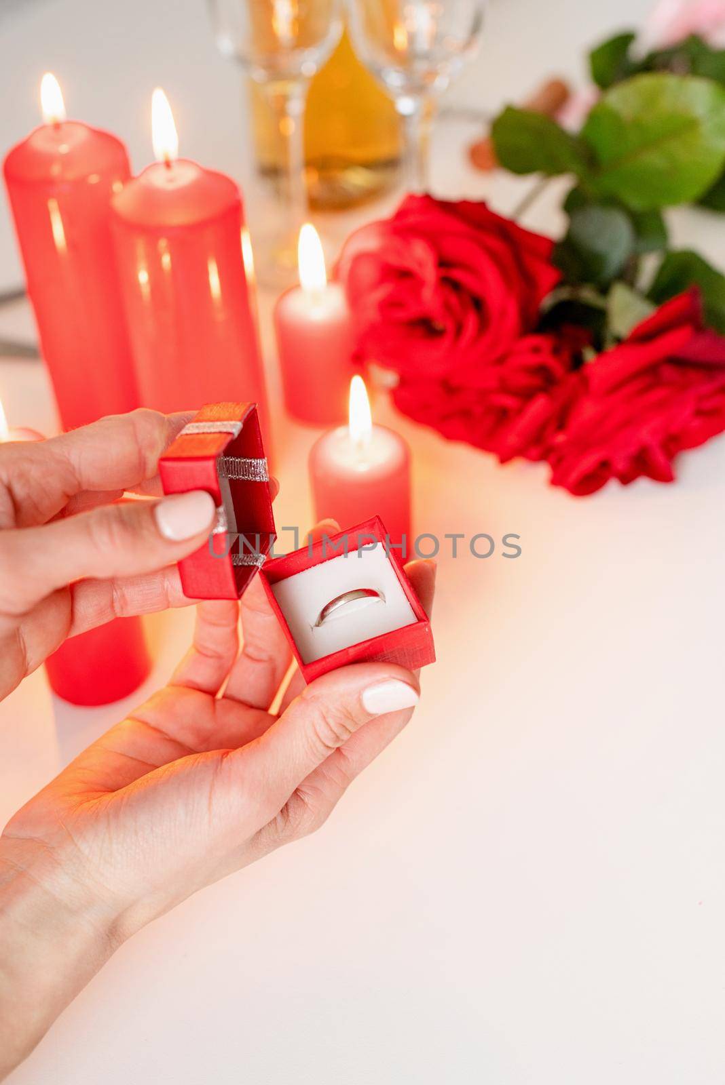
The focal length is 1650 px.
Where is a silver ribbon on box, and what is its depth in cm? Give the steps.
Location: (227, 473)
Edges: (220, 422), (246, 564)
Span in the image = √((246 − 220)² + (564 − 422)²) = 144 px
True span ≈ 4.7 cm
Distance = focal length × true span / span in the image = 1650 × 4.7 / 144 = 53.9 cm
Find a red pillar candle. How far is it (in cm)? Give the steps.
Location: (187, 282)
Edges: (157, 90), (203, 403)
Span in the image = √((203 − 157)² + (403 − 90)²) = 316 px
True span ≈ 11.6 cm
Distance = focal length × true span / span in the image = 1650 × 11.6 / 316 = 60.6 cm
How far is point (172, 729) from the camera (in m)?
0.566
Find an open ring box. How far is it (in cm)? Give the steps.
Location: (302, 569)
Edges: (174, 442), (417, 667)
Span in the image = √((417 − 174)² + (667 − 442)²) = 331 px
True span ≈ 10.8 cm
Distance = focal length × true span / span in the image = 1650 × 10.8 / 331 = 53.8 cm
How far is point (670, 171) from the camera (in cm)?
68.8
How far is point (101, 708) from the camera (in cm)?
59.3
